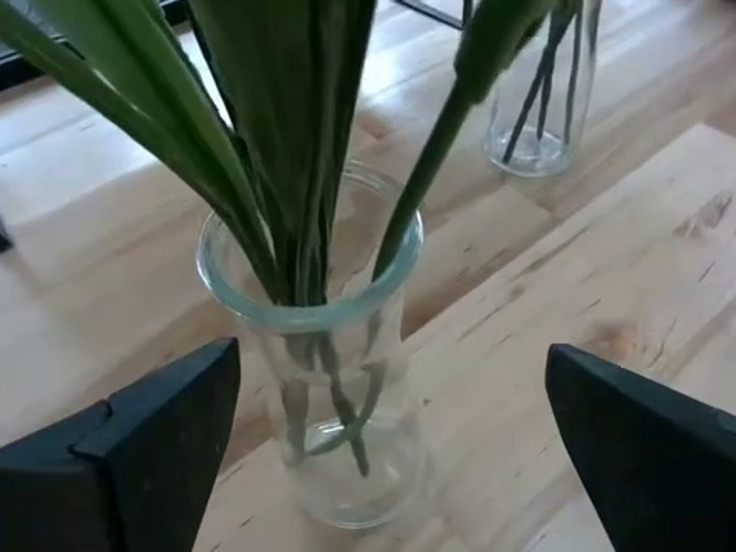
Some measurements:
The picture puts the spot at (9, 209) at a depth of 32.1 cm.
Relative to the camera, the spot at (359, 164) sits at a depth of 33.5 cm.
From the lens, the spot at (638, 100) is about 36.9 cm away.
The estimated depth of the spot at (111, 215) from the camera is 31.4 cm.
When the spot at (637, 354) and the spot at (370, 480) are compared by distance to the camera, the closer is the spot at (370, 480).
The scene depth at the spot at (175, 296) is 27.1 cm.
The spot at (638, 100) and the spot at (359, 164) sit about 21.5 cm from each other.
